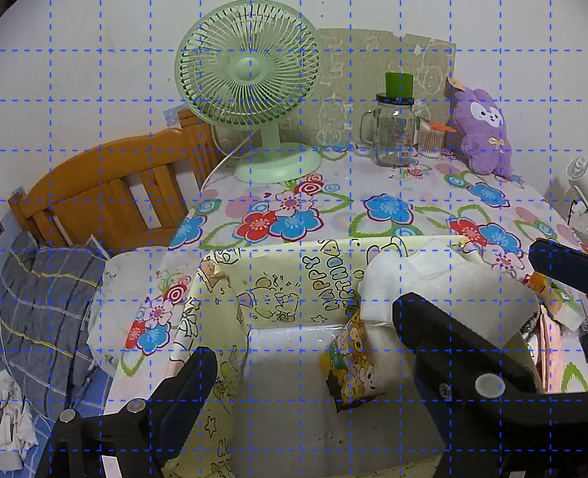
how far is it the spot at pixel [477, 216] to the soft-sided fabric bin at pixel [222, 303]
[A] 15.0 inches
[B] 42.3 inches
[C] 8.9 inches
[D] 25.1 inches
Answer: A
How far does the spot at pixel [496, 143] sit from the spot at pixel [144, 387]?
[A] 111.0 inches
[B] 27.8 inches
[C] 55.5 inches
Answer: B
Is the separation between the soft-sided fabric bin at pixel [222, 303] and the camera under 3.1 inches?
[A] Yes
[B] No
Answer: B
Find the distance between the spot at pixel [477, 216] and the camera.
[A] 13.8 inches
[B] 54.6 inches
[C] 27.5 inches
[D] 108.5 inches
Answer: A
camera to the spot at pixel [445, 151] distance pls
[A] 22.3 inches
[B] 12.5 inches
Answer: A
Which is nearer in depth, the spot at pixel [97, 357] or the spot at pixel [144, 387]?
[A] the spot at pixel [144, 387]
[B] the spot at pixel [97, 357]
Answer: A
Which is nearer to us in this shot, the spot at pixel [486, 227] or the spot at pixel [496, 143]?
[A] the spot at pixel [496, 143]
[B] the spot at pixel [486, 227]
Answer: B
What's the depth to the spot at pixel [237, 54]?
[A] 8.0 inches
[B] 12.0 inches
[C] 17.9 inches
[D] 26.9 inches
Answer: B
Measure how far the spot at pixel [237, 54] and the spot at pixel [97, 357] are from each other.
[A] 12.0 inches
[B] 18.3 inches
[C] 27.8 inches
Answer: C
